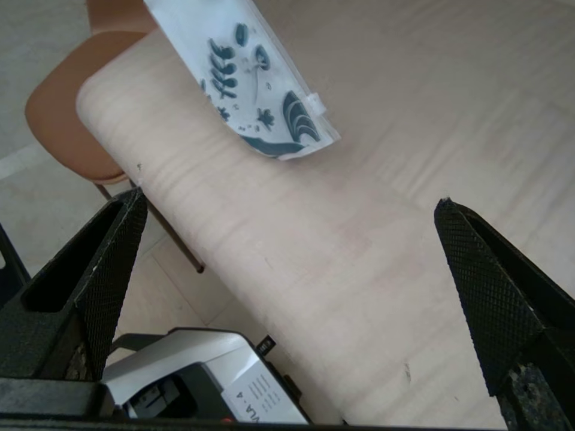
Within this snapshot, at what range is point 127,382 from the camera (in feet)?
2.554

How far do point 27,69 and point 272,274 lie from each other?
221.0 centimetres

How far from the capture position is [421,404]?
22.2 centimetres

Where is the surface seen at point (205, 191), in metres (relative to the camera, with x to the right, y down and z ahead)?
(-0.069, -0.020, 0.314)

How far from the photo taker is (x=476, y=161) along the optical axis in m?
0.283

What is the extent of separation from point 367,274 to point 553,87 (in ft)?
0.662

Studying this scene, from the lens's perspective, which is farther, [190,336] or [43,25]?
[43,25]

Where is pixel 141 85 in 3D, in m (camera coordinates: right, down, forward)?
(-0.151, -0.134, 0.382)

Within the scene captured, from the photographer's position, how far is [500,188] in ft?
0.888

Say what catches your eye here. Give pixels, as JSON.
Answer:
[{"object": "bag", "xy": [246, 78]}]

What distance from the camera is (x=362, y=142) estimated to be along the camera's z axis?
30.9 centimetres

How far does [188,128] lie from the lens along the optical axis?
0.349m

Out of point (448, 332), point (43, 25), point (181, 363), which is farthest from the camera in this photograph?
point (43, 25)

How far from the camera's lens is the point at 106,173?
2.463ft

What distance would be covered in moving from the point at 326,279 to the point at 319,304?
0.018m

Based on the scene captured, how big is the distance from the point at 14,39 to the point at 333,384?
2.589 metres

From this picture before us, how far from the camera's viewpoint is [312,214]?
288 millimetres

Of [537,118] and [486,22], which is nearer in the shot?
[537,118]
